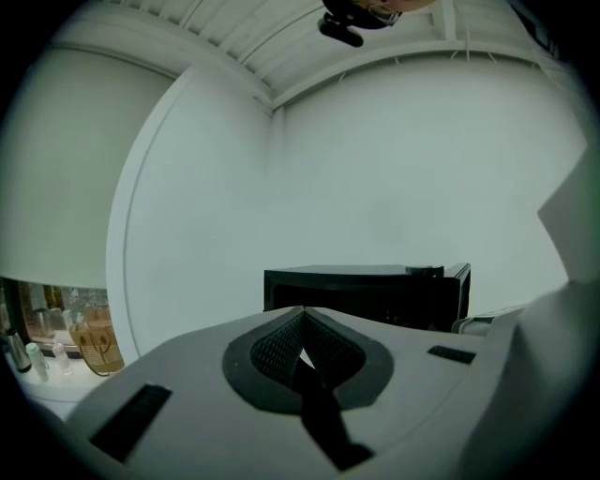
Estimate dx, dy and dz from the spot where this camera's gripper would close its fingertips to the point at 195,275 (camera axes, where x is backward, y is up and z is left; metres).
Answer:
(-0.579, -0.159, 0.620)

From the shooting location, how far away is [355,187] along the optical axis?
808mm

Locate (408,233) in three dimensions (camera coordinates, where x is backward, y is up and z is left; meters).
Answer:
(-0.641, 0.023, -0.559)

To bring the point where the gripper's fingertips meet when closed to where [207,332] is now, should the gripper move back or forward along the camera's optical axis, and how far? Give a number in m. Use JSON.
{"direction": "back", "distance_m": 0.047}

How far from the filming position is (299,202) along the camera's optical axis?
1.004 meters

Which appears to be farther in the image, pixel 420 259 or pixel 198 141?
pixel 198 141

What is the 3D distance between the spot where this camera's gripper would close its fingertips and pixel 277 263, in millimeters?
974

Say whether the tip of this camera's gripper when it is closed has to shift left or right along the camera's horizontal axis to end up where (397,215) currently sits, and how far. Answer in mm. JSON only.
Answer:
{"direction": "right", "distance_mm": 513}

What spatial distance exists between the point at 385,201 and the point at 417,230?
0.767ft

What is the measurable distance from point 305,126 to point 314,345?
146.1 centimetres

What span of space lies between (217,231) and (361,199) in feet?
2.987

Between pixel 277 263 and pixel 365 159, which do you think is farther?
pixel 277 263

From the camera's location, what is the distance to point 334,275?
0.279 metres

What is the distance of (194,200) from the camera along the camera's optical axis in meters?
0.713

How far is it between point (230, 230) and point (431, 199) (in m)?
1.223

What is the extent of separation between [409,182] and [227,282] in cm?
125.5

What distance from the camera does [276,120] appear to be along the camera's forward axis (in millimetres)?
1247

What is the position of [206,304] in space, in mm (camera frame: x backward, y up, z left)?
(-712, -398, 572)

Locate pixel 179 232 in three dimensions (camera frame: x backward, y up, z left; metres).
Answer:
(-0.641, 0.030, 0.678)

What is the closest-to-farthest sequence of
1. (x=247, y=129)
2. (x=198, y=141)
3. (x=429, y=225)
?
(x=429, y=225), (x=198, y=141), (x=247, y=129)

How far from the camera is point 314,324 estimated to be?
0.092 m

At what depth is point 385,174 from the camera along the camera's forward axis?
721mm

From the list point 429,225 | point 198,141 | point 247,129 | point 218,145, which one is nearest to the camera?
point 429,225

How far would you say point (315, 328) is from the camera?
0.091m

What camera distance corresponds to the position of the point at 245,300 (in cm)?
92.3

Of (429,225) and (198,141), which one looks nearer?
(429,225)

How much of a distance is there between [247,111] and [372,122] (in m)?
1.117
